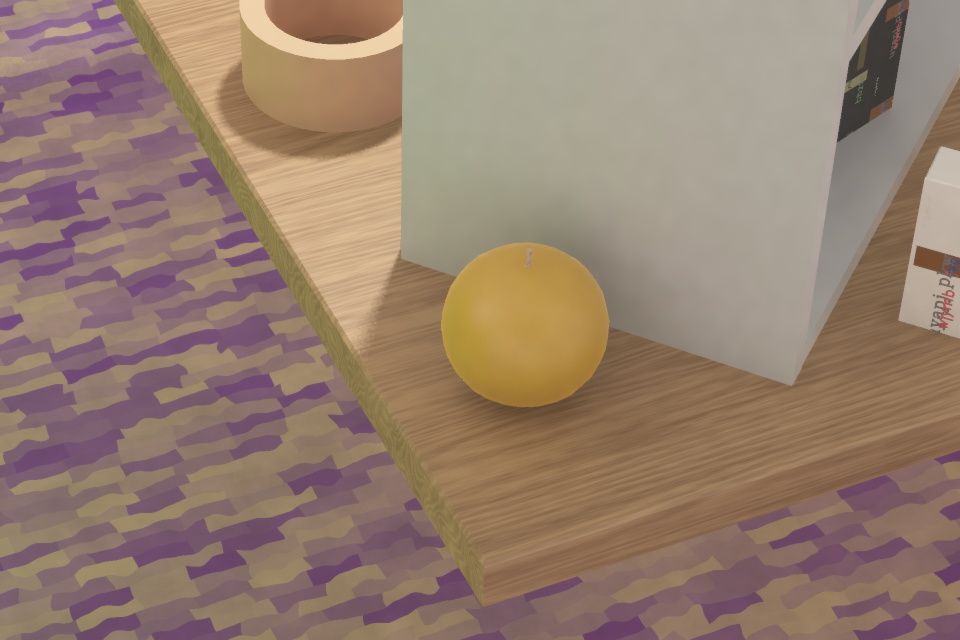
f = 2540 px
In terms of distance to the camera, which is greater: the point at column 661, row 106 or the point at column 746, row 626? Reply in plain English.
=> The point at column 746, row 626 is further.
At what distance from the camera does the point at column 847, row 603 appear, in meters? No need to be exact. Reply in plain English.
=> Somewhere near 2.1 m.
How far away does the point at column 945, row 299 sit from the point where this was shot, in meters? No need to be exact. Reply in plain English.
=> The depth is 1.2 m.
